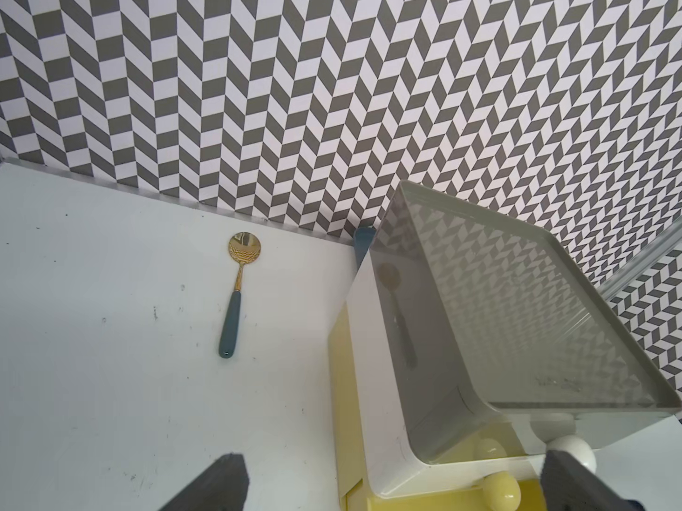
sideways alignment to the gold spoon @ (245, 246) (cm) = 19 left
TCP approach distance the gold spoon @ (245, 246) (cm) = 34
